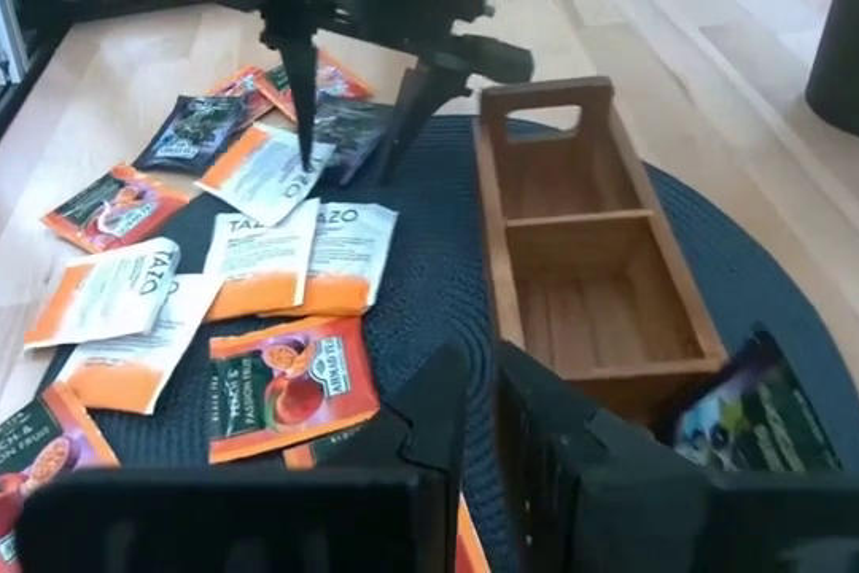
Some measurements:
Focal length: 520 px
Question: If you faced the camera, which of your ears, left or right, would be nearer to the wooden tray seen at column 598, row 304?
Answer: Left

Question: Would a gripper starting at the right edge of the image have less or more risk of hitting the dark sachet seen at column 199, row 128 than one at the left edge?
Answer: Less

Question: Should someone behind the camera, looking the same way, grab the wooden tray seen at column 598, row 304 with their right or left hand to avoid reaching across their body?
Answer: Right

